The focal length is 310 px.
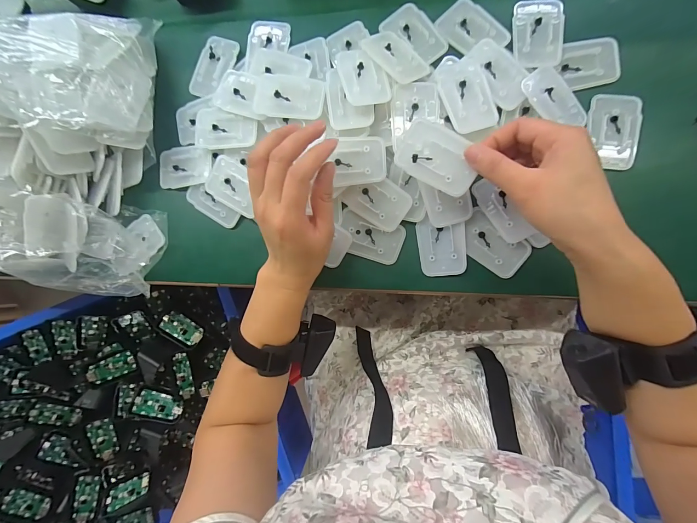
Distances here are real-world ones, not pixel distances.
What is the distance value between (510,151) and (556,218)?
0.262ft

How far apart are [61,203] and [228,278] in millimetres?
184

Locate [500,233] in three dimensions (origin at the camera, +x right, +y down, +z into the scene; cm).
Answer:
(14.7, -2.7, 29.7)

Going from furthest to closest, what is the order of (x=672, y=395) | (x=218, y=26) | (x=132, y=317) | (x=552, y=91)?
(x=132, y=317), (x=218, y=26), (x=552, y=91), (x=672, y=395)

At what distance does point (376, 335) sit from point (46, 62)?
0.451m

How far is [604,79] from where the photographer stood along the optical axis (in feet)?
0.941

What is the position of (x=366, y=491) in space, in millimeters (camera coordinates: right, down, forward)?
(13, 166, 221)

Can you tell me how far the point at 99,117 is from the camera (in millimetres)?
283

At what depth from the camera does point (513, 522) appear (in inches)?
7.62

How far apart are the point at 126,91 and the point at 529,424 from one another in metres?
0.517

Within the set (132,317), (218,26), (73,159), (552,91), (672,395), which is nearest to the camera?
(672,395)

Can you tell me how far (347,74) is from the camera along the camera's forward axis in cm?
28.9

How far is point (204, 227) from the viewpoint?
1.114 feet

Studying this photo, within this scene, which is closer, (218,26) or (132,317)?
(218,26)

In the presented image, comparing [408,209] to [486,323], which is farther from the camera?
[486,323]

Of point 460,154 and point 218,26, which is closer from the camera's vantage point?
point 460,154

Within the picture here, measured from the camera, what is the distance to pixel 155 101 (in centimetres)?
33.0

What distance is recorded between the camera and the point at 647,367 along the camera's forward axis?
0.734 feet

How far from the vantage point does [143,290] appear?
33.8 centimetres

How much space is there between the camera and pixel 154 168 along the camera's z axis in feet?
1.117

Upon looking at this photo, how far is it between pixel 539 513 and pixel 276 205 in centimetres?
27.0

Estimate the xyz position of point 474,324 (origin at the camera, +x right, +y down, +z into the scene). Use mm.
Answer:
(174, 88, 424)

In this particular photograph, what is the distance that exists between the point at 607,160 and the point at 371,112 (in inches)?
8.97
